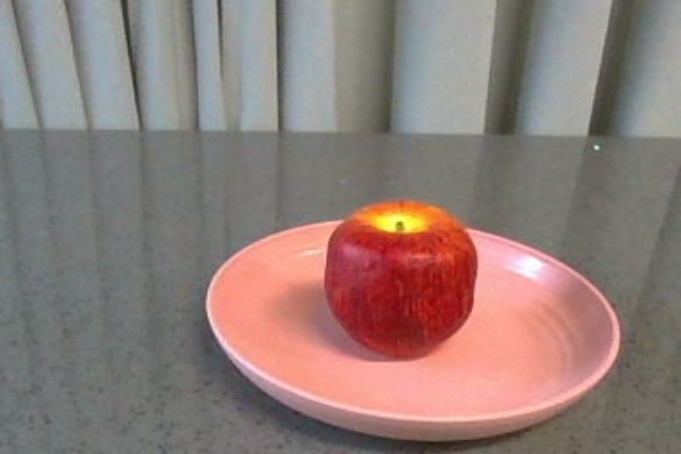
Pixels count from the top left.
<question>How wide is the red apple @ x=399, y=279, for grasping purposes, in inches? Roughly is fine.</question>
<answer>3in</answer>
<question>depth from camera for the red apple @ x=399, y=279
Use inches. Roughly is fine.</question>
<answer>12in</answer>
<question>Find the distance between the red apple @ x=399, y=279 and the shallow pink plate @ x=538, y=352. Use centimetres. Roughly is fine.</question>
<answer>9cm</answer>
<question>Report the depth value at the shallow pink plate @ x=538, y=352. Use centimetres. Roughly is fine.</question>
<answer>34cm</answer>
